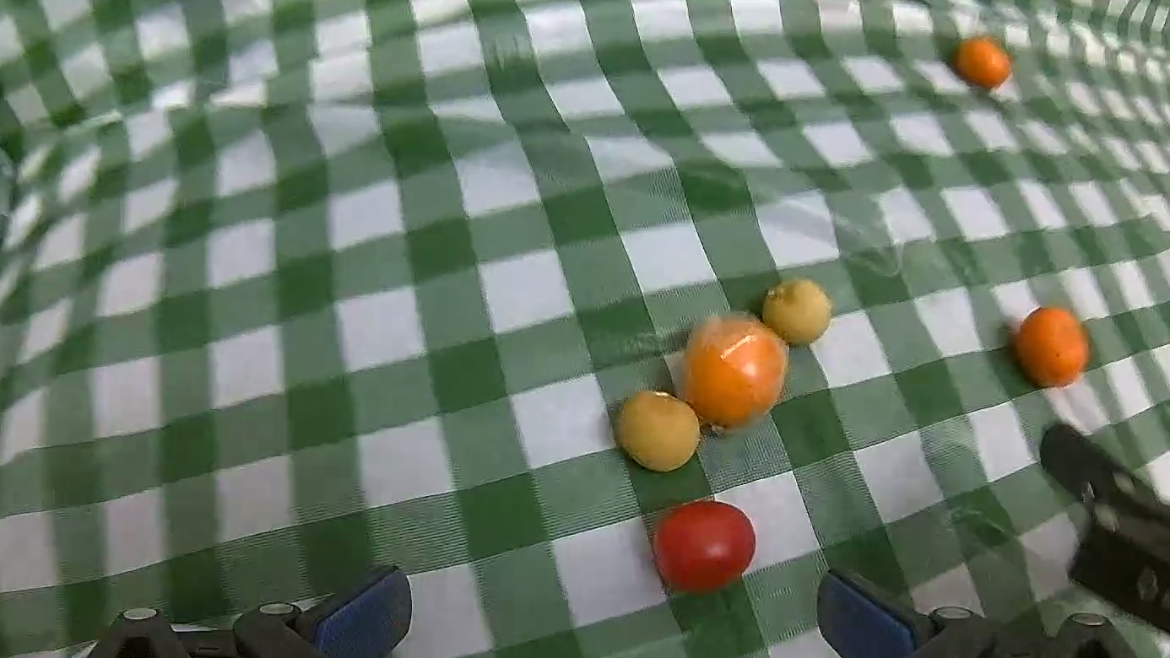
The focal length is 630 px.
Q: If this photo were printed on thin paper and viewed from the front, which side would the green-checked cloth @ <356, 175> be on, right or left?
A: left
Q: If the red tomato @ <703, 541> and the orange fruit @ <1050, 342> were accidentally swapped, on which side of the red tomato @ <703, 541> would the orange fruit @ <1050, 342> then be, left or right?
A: left
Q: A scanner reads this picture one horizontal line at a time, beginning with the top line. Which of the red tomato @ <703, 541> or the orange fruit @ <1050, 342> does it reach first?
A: the orange fruit
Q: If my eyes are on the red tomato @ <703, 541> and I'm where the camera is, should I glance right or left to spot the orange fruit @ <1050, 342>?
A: right
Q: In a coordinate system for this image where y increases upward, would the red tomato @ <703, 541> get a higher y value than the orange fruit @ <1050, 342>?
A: no
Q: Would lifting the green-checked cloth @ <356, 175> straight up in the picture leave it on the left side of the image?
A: yes
